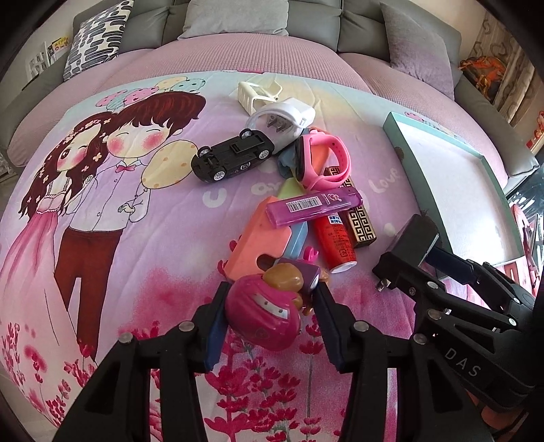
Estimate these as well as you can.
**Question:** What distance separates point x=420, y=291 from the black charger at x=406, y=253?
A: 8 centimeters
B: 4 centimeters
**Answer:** B

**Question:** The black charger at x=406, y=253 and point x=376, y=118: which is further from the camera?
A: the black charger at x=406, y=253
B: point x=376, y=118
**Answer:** B

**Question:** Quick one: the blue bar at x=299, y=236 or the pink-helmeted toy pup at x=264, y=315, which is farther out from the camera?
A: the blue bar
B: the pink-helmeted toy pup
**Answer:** A

